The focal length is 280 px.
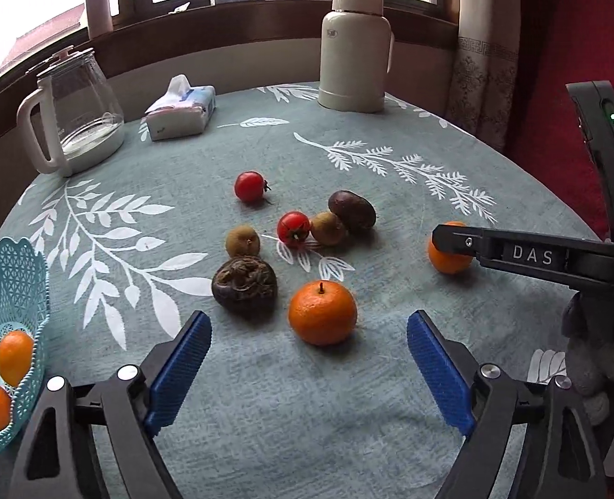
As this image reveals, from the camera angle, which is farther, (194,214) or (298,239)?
(194,214)

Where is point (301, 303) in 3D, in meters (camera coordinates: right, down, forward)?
(-0.003, 0.030, 0.155)

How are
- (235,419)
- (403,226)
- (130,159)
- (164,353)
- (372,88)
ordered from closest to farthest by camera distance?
(164,353)
(235,419)
(403,226)
(130,159)
(372,88)

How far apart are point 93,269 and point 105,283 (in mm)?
26

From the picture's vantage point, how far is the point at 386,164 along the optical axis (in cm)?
31.0

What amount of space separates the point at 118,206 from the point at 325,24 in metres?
0.420

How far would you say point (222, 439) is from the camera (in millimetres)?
120

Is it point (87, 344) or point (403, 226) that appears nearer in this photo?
point (87, 344)

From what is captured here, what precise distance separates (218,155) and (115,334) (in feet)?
0.775

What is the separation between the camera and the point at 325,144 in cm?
33.9

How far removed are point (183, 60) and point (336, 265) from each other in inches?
24.40

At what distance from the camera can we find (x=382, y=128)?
388 mm

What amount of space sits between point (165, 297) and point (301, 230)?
113 mm

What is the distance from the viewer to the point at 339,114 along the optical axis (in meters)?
0.412

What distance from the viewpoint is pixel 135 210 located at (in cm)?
25.5

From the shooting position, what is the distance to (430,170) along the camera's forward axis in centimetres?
30.9

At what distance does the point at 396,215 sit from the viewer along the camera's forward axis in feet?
0.817

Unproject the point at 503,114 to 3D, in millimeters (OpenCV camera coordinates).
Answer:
(708, -480, 750)

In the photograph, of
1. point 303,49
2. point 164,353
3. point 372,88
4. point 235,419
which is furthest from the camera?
point 303,49

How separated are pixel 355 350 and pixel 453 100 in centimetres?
104.9

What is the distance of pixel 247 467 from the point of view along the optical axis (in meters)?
0.111

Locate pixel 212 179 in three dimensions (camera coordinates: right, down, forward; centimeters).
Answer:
(-10.2, -7.4, 28.7)

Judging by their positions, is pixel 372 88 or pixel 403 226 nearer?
pixel 403 226
